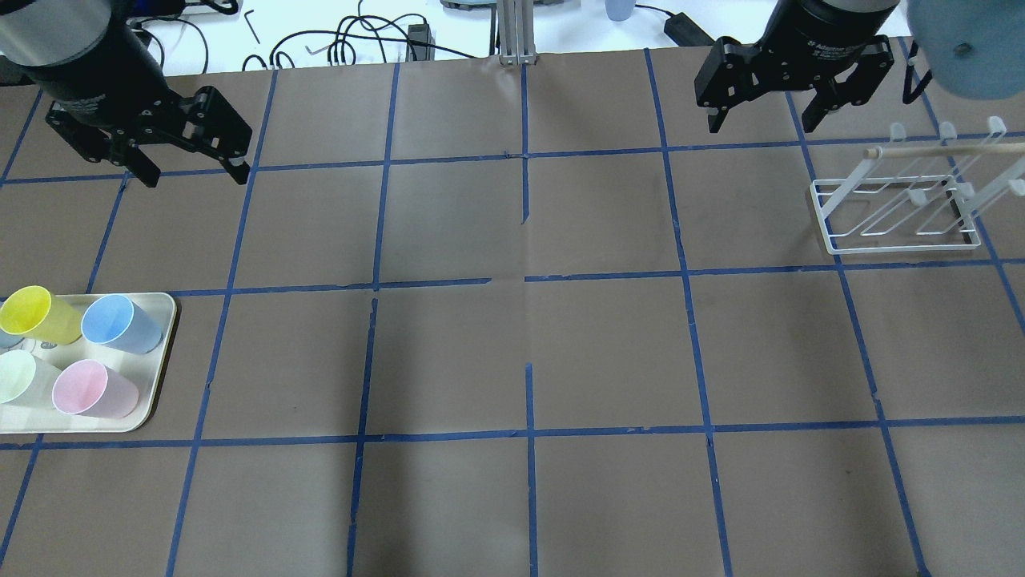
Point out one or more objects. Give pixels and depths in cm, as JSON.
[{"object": "pale green cup", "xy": [26, 379], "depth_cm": 79.0}, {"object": "pink cup", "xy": [88, 387], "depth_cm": 81.0}, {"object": "black power adapter", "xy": [680, 28], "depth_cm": 116.3}]
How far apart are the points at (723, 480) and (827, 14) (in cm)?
57.6
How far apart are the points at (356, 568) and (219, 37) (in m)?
1.176
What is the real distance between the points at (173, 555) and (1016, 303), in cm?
124.7
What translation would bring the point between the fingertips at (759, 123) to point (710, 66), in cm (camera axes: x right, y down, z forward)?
-7.3, -2.8, -7.0
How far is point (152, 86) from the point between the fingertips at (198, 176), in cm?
12.7
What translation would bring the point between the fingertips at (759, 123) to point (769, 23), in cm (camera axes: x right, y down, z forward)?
-4.1, -4.5, -11.3
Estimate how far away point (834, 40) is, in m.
0.402
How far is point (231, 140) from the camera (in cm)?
47.7
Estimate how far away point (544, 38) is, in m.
1.202
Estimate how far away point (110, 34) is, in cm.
40.8
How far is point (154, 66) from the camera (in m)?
0.434
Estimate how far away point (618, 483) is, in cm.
75.1
